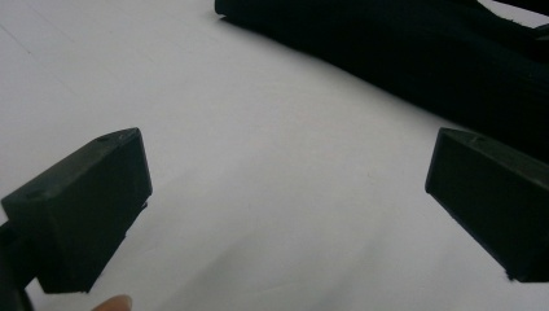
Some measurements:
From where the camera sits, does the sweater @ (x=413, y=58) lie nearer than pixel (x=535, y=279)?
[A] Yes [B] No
B
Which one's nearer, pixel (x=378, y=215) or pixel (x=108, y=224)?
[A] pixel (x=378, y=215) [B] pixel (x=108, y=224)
B
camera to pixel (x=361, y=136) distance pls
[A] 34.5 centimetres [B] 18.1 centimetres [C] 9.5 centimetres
B
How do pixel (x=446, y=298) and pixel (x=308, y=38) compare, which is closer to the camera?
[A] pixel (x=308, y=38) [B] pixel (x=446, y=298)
B
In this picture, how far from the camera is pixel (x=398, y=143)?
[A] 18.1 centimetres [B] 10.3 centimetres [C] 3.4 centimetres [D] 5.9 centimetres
A
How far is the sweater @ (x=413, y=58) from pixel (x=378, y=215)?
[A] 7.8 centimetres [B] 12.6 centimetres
B
